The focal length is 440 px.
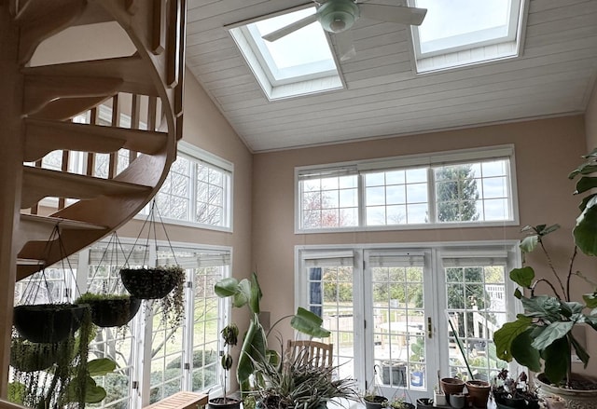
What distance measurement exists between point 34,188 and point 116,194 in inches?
15.0

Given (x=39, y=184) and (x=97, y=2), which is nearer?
(x=97, y=2)

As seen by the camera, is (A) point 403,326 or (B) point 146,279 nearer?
(B) point 146,279

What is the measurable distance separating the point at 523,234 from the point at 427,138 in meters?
1.52

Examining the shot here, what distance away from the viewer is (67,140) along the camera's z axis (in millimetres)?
1872

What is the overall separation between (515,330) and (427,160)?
2.29m

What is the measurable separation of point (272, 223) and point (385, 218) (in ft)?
5.01

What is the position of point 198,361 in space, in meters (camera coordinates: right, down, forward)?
(-1.10, 1.74, 4.81)

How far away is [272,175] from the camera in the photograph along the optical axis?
19.8 ft

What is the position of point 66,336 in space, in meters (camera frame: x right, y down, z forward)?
(-1.00, 0.57, 1.88)

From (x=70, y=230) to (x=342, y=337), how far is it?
3.83m

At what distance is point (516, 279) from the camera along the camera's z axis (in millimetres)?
4176

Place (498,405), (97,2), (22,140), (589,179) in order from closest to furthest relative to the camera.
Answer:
(97,2), (22,140), (589,179), (498,405)

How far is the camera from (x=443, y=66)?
4402 millimetres

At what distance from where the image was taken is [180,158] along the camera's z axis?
15.4ft

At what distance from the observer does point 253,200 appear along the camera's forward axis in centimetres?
610

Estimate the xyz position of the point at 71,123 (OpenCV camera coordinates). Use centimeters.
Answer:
(-95, -34, 184)

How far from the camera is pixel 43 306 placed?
1896mm

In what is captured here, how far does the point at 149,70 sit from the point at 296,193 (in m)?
4.29

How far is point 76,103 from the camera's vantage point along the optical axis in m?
2.29

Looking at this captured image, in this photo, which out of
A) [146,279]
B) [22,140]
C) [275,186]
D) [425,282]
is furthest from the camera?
[275,186]

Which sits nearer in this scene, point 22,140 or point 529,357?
point 22,140

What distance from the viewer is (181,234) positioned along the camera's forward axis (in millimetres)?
4551
